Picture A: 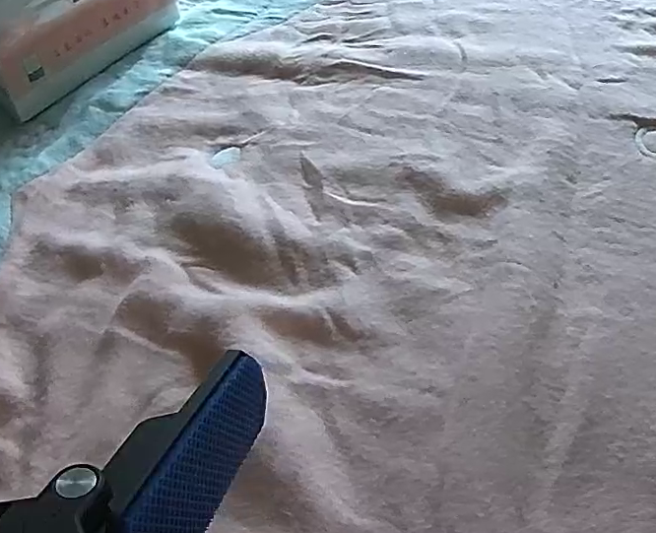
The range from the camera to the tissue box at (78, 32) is 39.3cm.
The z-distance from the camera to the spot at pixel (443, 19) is 38.4cm.
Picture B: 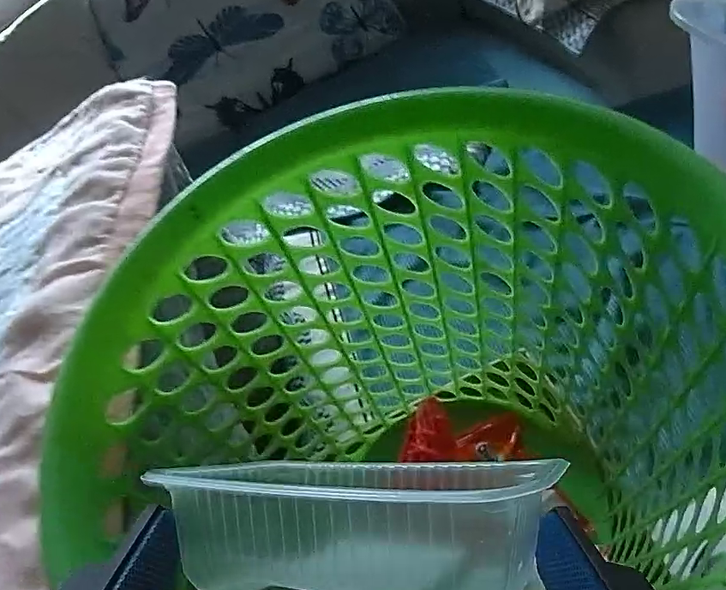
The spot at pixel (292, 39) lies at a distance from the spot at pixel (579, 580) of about 108.0cm.
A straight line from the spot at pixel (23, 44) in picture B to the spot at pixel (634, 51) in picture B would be 113.5cm long.
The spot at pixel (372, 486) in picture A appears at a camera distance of 18.9cm.
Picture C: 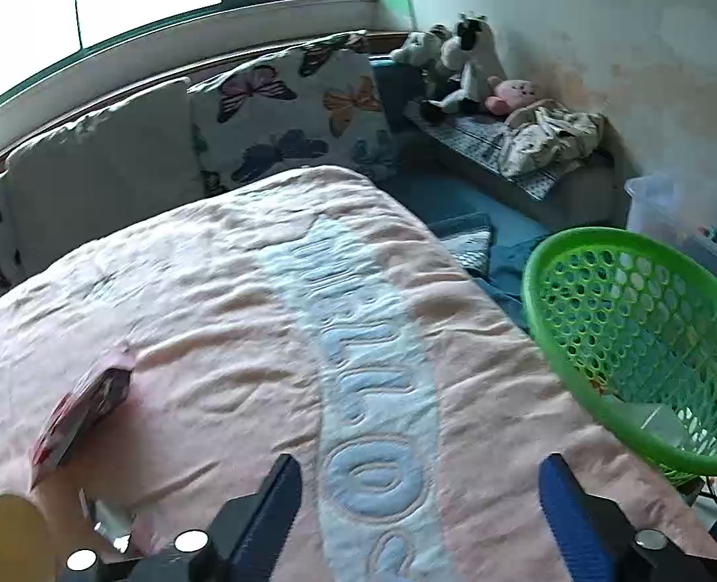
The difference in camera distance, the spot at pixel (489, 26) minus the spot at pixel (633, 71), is 37.8cm.
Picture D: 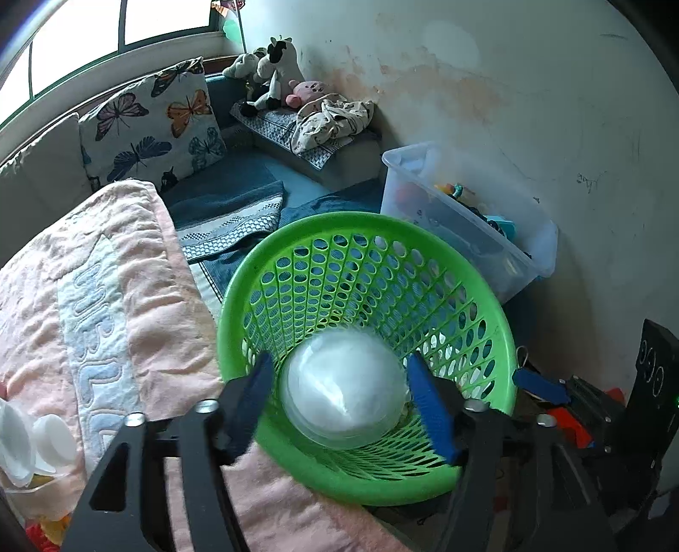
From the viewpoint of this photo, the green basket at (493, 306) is 24.4cm away.
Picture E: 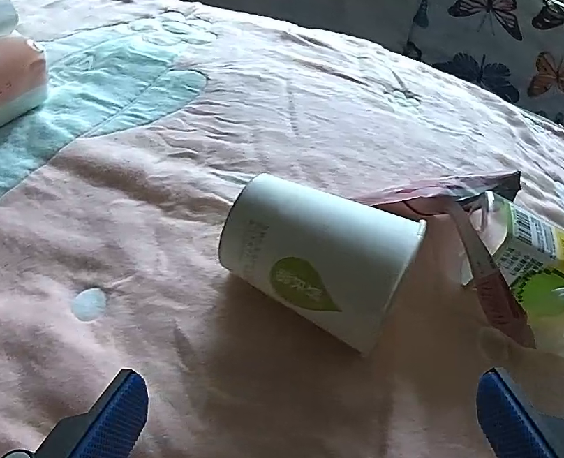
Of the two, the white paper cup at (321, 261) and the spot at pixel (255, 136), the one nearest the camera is the white paper cup at (321, 261).
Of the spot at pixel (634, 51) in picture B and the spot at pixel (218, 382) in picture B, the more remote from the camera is the spot at pixel (634, 51) in picture B.
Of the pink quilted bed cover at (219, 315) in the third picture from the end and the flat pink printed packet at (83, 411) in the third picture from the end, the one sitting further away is the pink quilted bed cover.
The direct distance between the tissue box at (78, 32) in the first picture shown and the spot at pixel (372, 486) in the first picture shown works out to 36.6cm.
